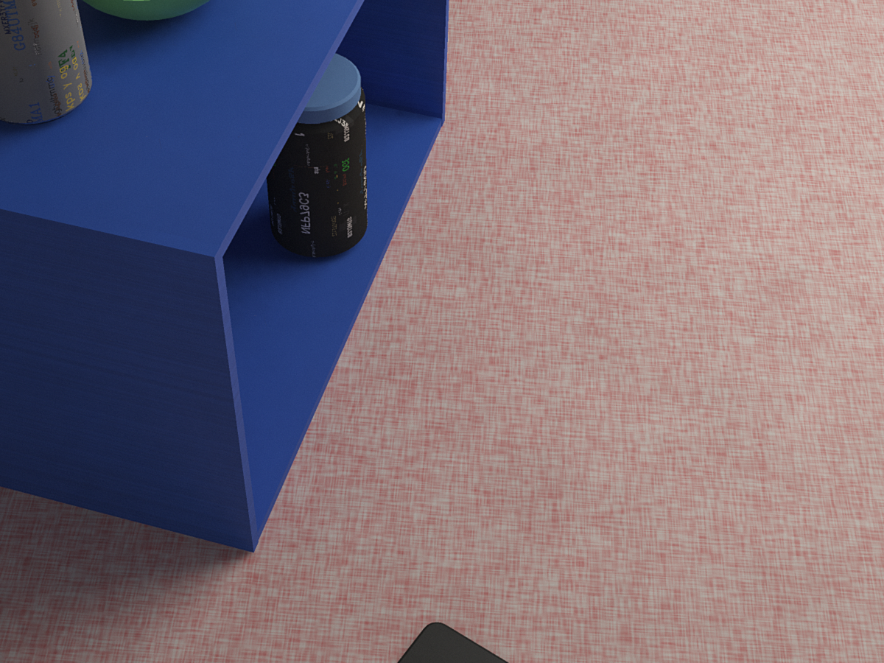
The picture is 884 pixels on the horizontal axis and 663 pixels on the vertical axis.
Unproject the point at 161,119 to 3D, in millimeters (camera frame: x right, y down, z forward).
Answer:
(-158, -120, 791)

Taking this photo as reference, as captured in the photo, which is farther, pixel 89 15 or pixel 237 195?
pixel 89 15

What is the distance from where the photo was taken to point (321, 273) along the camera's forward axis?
1084 millimetres

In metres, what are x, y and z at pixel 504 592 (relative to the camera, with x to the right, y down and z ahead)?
(0.041, 0.169, 0.908)

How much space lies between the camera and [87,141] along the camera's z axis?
0.777 meters

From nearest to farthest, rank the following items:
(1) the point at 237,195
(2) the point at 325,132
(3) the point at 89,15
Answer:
(1) the point at 237,195
(3) the point at 89,15
(2) the point at 325,132

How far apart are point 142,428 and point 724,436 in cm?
41.1

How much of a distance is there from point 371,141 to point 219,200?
0.455 metres

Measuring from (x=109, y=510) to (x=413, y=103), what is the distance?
46.2cm

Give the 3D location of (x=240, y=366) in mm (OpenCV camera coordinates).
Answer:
(-146, 25, 1019)

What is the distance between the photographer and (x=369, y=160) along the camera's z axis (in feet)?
3.850

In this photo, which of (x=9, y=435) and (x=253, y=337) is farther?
(x=253, y=337)

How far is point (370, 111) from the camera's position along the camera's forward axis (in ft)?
3.990

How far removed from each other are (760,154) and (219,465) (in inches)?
23.08

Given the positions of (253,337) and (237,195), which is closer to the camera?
(237,195)

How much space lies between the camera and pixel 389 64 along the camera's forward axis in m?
1.185

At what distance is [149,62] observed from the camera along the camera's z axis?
2.708ft

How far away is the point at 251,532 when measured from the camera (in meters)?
0.907

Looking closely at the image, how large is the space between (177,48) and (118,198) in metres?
0.133

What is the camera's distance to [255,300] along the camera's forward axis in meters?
1.063

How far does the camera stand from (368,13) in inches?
45.38

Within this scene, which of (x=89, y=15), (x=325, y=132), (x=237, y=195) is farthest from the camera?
(x=325, y=132)

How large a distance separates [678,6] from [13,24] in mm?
779
